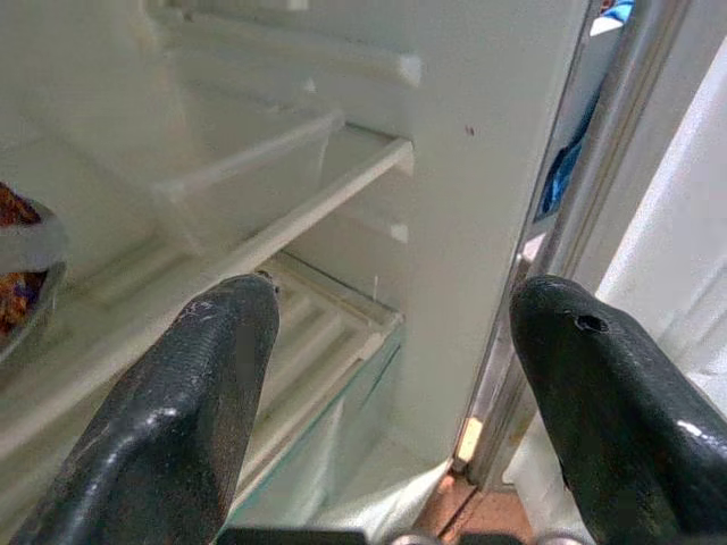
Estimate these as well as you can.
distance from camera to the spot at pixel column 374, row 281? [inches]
The camera is 16.4 in from the spot at pixel column 374, row 281.
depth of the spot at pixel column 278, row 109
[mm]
Estimated at 339 mm.
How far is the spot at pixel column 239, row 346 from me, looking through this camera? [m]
Approximately 0.075 m.
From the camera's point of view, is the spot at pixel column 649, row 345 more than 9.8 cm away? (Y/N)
N
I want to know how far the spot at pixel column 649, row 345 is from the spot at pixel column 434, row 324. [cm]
Best guess: 34.4 cm.
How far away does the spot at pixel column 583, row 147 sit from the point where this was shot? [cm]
Maybe 25.1 cm.
